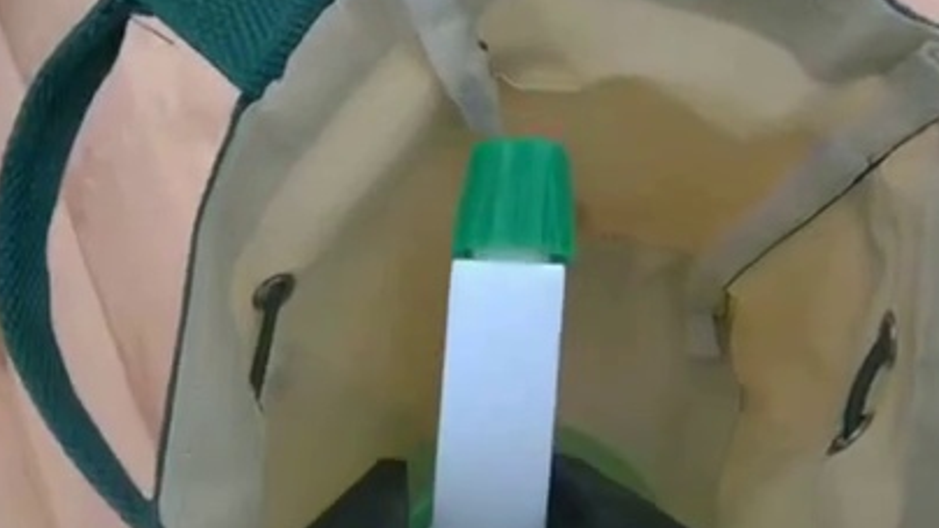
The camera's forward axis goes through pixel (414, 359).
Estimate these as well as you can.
(1) Tell me where the green bottle is, measured from the fingertips: x, y, z in centimetres, camera axes x right, y down, z forward.
Solution: (0.1, -1.6, -1.5)
